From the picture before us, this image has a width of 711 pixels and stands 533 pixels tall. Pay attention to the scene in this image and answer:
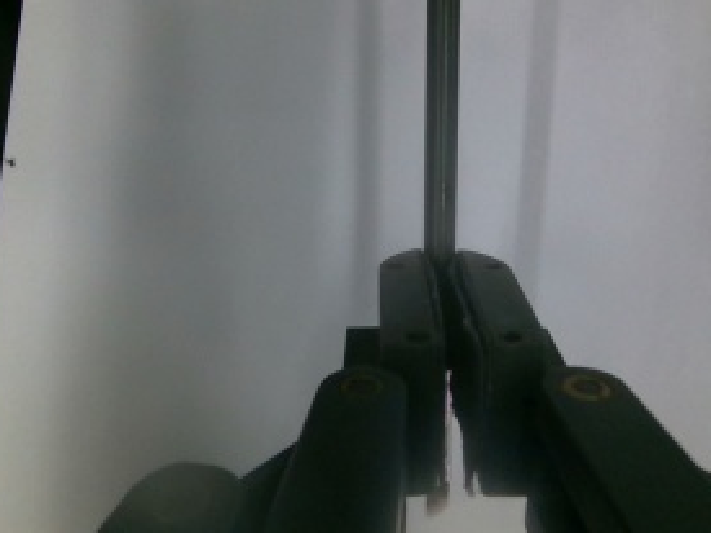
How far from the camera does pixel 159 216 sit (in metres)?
0.152

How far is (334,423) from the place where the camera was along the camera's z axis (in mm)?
64

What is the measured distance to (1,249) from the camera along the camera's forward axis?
0.502 feet

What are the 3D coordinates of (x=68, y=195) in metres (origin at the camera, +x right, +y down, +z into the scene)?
(-0.075, -0.019, 0.152)

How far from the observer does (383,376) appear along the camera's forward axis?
0.072 m

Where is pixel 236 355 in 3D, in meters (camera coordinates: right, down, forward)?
(-0.032, 0.024, 0.153)

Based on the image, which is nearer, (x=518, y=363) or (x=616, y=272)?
(x=518, y=363)

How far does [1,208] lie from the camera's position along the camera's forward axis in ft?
0.500

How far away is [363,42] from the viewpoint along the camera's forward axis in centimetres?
14.8

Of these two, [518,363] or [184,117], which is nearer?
[518,363]

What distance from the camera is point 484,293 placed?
3.40 inches

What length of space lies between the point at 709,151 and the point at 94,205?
166 mm

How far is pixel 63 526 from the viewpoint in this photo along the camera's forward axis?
157mm

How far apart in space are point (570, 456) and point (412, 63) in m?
0.116

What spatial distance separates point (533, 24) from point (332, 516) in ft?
0.454

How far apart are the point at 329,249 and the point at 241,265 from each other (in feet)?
0.078

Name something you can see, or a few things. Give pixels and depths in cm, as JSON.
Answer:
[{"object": "rod", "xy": [440, 109], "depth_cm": 8.6}]
